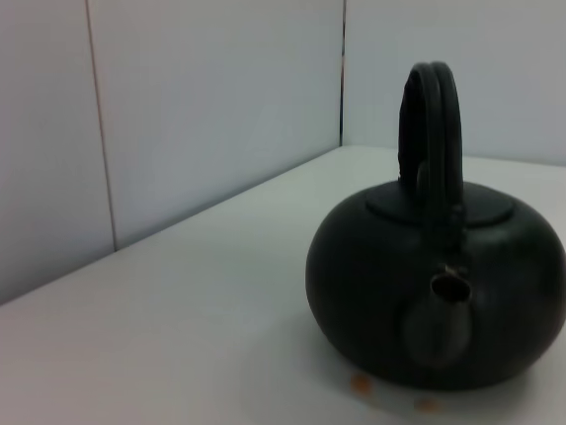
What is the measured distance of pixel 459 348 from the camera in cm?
25.9

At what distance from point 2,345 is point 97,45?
0.221 meters

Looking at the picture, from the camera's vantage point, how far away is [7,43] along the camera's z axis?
386 millimetres

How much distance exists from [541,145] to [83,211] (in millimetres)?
513

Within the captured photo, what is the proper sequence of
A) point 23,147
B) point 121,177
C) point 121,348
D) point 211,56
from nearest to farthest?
1. point 121,348
2. point 23,147
3. point 121,177
4. point 211,56

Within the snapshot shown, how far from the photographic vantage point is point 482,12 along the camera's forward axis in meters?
0.680

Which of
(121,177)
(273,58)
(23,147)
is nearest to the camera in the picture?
(23,147)

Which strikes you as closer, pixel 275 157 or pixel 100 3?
pixel 100 3

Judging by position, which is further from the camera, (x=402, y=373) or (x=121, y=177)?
(x=121, y=177)

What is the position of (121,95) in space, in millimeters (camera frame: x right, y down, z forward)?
(-127, -92, 473)

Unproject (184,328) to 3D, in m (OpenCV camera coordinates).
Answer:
(-0.061, 0.072, 0.372)

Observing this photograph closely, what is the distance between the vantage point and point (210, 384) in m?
0.316

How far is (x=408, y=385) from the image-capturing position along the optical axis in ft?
0.999

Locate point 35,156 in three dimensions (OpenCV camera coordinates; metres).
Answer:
(-0.171, -0.039, 0.419)

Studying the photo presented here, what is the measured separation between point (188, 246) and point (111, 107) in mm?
126

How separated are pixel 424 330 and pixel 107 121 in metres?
0.310

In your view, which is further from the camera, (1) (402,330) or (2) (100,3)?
(2) (100,3)

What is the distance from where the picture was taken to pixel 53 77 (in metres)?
0.419

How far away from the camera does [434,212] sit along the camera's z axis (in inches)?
10.71

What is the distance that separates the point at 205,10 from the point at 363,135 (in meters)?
0.323

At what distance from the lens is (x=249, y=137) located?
631mm

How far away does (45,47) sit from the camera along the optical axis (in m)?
0.410

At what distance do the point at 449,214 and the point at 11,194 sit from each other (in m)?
0.293
